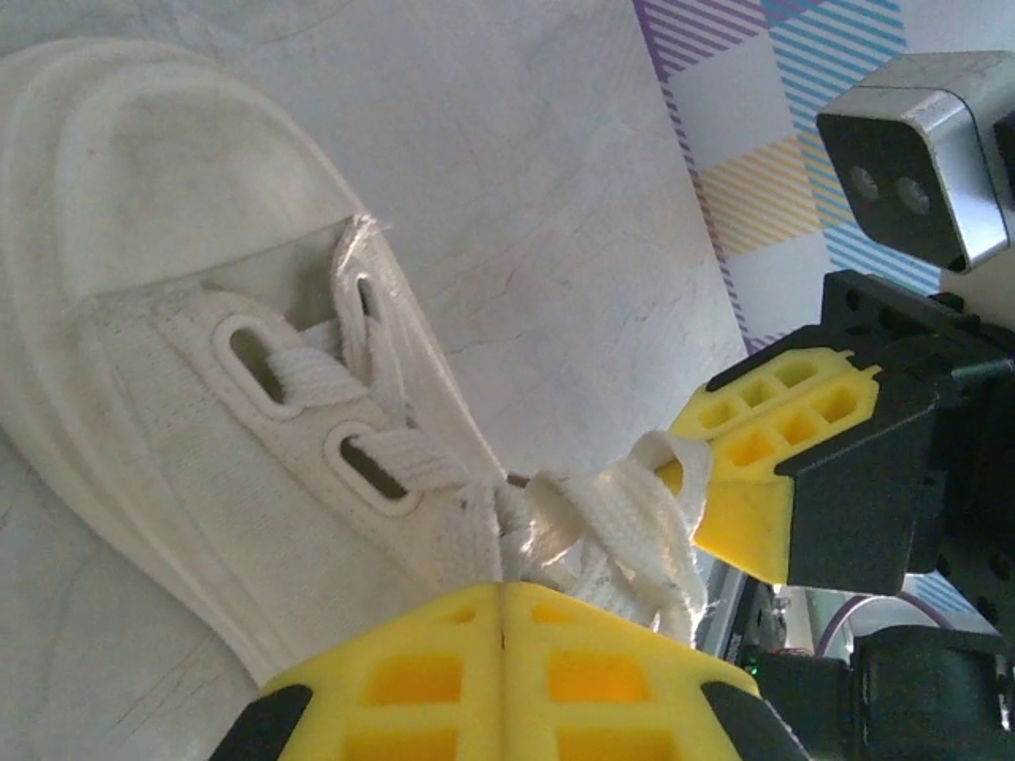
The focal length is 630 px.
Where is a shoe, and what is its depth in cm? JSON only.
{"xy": [227, 384], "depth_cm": 12.2}
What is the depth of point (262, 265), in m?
0.131
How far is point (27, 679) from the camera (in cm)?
12.7
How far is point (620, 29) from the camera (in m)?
0.452
